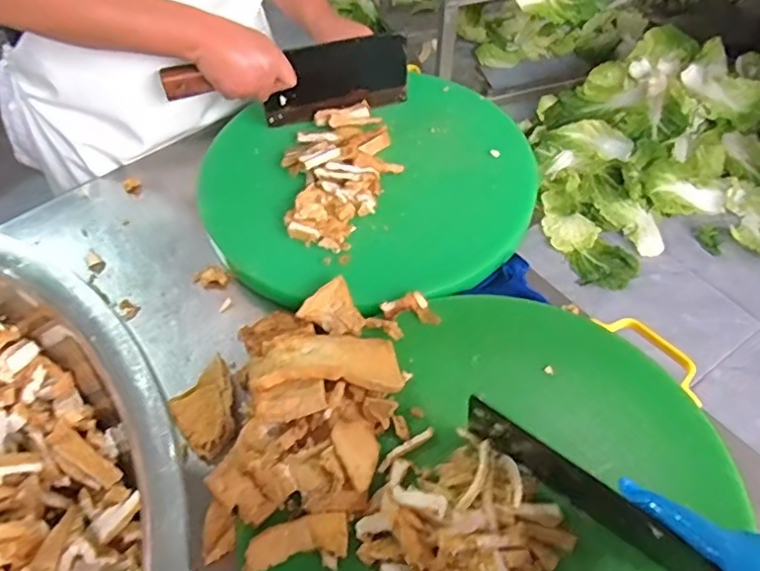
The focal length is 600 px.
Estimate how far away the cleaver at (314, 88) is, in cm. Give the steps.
Edges: (166, 98), (405, 58)
Physical size ≈ 30.4 cm
Size in pixels = √((405 − 166)² + (98 − 58)²) = 242 px
Distance from the camera = focal length × physical size / size in pixels = 600 × 30.4 / 242 = 75.4 cm
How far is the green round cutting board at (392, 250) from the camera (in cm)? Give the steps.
Edges: (205, 229), (536, 166)
Physical size ≈ 39.7 cm
Size in pixels = √((536 − 205)² + (229 − 166)²) = 337 px
Distance from the camera = focal length × physical size / size in pixels = 600 × 39.7 / 337 = 70.7 cm
